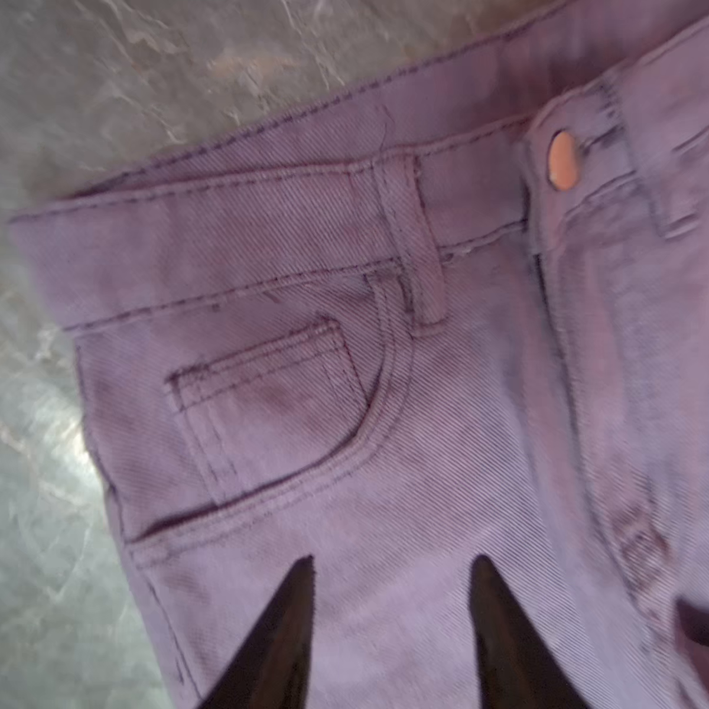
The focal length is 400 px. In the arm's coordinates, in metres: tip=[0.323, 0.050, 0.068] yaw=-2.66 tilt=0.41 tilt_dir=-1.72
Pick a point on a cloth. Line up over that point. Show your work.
Cloth: pixel (413, 360)
Spot straight below the gripper: (349, 475)
Error right in the image ≈ 0.025 m
Error up in the image ≈ 0.039 m
Image right, in the arm's axes = (cos(yaw), sin(yaw)) = (cos(-2.66), sin(-2.66)) = (-0.886, -0.463)
Image up, in the arm's axes = (-sin(yaw), cos(yaw)) = (0.463, -0.886)
Move = error right * image right + error up * image up = 0.025 * (-0.886, -0.463) + 0.039 * (0.463, -0.886) = (-0.004, -0.046) m
Goal = tip + move = (0.323, 0.050) + (-0.004, -0.046) = (0.319, 0.004) m
Distance to move = sqrt((-0.004)^2 + (-0.046)^2) = 0.046 m
Lined up before moving (within 0.02 m)? 0.046 >= 0.02, so no
